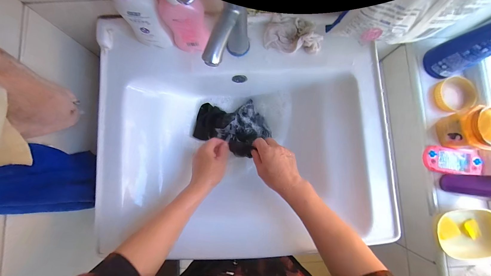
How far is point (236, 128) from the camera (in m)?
0.49
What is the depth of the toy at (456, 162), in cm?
51.9
